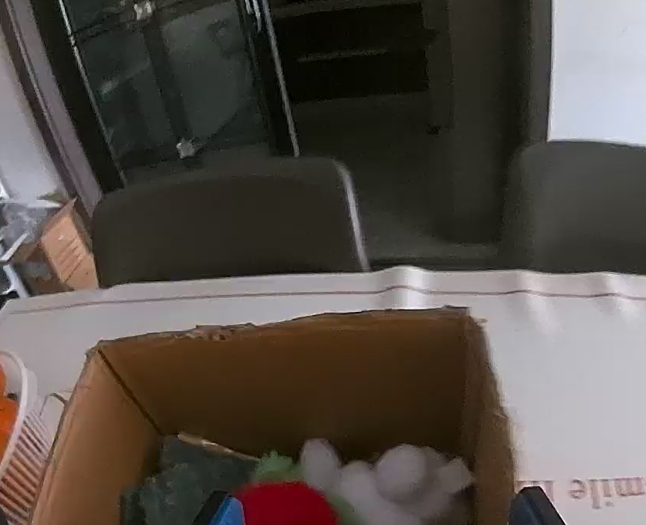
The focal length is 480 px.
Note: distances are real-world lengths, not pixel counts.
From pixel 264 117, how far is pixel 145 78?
429 millimetres

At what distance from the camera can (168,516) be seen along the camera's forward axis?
0.244 metres

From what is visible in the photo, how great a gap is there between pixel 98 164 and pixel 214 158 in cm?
46.7

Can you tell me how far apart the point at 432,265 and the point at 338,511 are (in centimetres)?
145.2

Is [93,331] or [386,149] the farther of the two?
[386,149]

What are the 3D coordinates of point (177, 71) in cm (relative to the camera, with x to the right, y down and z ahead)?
(-45.9, -61.7, 137.0)

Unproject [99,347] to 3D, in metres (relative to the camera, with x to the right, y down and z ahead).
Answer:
(-0.144, 0.047, 0.277)

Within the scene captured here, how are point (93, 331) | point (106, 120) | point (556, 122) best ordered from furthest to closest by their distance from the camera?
point (106, 120) > point (556, 122) > point (93, 331)

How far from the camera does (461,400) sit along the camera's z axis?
0.281 metres

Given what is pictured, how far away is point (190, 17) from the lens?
125.4 cm

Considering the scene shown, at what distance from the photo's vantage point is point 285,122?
4.633ft

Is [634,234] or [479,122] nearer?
[634,234]

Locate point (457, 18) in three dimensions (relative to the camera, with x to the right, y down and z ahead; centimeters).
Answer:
(36.4, -74.5, 124.8)

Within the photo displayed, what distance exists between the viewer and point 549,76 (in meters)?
1.067

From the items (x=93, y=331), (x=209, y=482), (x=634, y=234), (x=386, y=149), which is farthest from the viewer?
(x=386, y=149)

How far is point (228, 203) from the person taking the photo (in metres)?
0.552

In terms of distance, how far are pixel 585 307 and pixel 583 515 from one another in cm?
22.6

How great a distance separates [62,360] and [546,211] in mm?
602

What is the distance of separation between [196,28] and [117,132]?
483 millimetres

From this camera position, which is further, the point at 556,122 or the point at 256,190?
the point at 556,122

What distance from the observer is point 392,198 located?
2.068 metres

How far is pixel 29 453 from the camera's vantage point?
0.354 metres

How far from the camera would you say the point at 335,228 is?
527 millimetres
